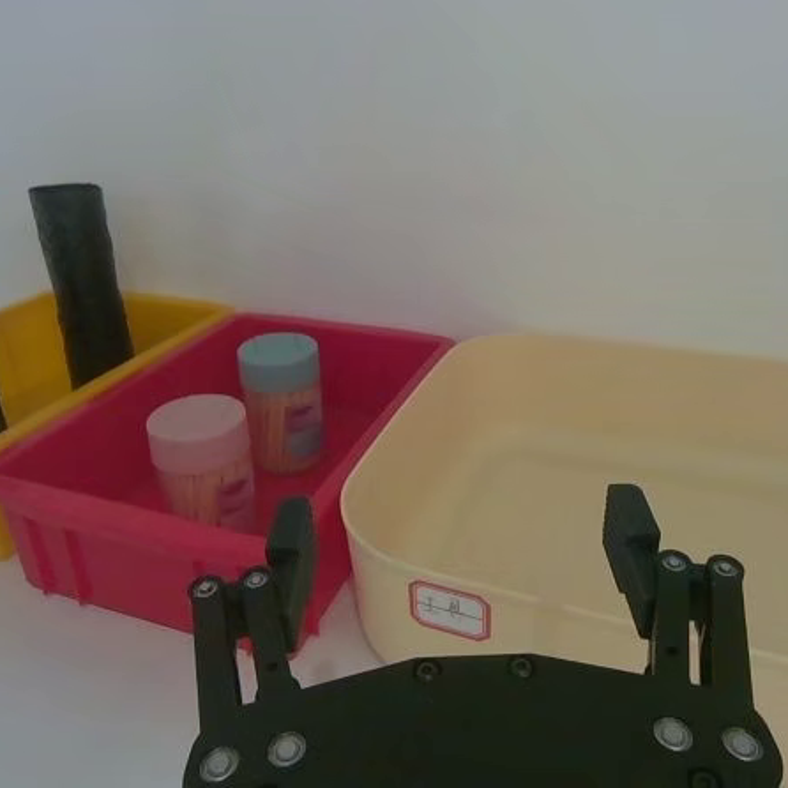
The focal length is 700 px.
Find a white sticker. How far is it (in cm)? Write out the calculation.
Position in the image: (451, 608)
Opposite edges: (410, 599), (490, 622)
Span in pixels = √((490 - 410)² + (622 - 599)²) = 83 px
Real span ≈ 3.1 cm
Distance = focal length × real span / span in pixels = 700 × 3.1 / 83 = 26.1 cm
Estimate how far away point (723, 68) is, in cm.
38.3
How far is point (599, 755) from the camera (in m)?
0.100
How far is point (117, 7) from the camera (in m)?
0.480
